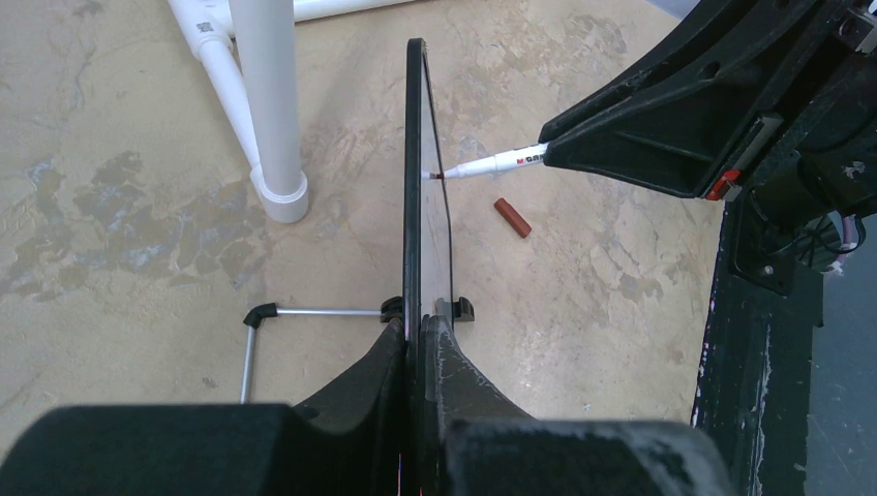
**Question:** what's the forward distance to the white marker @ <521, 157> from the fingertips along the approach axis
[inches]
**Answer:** Around 4.5 inches to go.

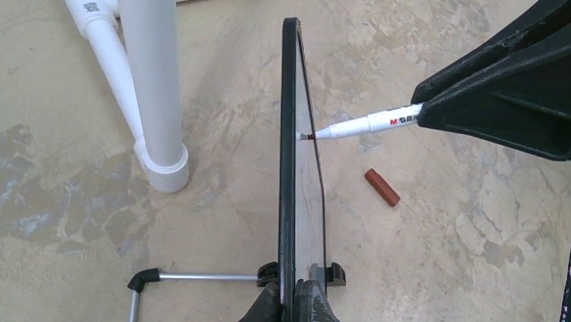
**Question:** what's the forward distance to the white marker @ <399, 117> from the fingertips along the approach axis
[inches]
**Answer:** Around 4.1 inches to go.

